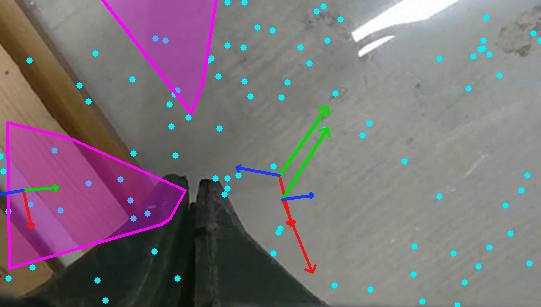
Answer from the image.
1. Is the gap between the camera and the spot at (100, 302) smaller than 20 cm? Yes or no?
yes
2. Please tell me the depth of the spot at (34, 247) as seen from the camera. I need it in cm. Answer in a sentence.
From the lens, the spot at (34, 247) is about 16 cm away.
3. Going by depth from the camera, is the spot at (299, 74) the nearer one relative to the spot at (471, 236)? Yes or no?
yes
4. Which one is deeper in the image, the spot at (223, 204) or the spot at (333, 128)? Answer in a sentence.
Checking the spot at (333, 128) against the spot at (223, 204), the farther from the camera turns out to be the spot at (333, 128).
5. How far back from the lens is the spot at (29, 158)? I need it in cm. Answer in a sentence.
The spot at (29, 158) has a depth from the camera of 14 cm.
